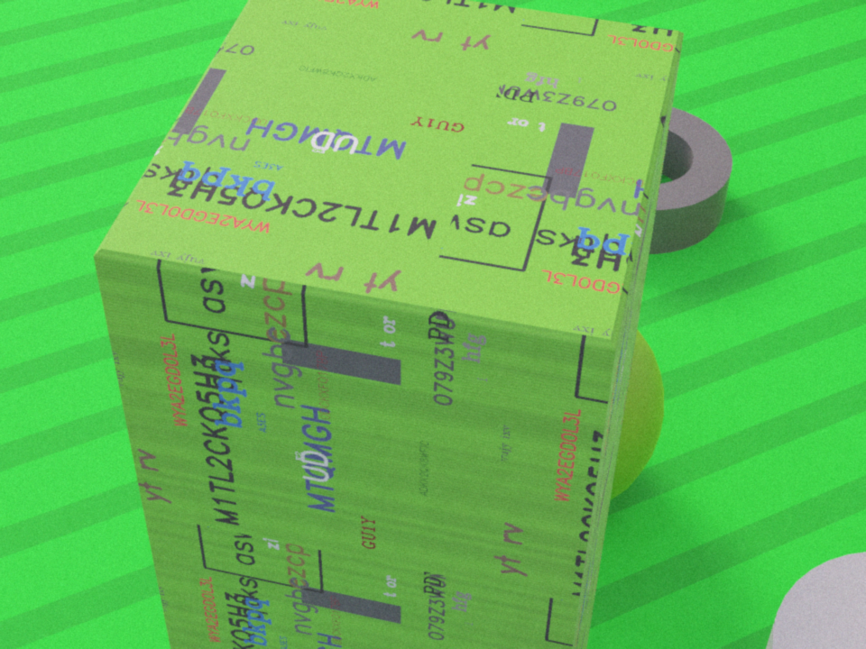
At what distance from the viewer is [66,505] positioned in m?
0.408

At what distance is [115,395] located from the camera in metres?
0.437

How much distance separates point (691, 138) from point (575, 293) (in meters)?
0.332

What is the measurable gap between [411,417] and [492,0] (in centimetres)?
42.7

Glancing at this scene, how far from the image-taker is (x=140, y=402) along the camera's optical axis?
201 mm

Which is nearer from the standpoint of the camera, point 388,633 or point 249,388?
point 249,388

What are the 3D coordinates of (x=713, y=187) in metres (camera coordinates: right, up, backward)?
(0.091, 0.044, -0.480)

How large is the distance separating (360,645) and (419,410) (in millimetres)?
58

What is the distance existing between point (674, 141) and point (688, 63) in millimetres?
72

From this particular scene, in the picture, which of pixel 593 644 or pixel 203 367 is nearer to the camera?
pixel 203 367

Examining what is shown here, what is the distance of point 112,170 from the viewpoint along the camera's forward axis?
1.678 ft

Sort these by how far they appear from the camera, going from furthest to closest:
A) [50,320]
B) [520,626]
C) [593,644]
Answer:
[50,320], [593,644], [520,626]

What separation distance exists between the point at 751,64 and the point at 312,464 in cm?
40.4

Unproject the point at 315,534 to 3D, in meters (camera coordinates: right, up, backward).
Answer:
(-0.017, -0.030, -0.213)

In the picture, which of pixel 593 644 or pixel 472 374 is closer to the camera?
pixel 472 374

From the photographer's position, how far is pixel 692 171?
48.5 centimetres

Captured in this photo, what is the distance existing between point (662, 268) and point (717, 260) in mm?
19

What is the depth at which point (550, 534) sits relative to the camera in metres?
0.199

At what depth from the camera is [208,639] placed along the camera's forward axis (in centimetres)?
23.9

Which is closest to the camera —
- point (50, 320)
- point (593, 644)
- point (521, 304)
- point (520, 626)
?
point (521, 304)

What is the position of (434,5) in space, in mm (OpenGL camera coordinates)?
(0, 48, -223)

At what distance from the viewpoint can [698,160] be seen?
490 millimetres

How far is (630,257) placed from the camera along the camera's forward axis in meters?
0.183
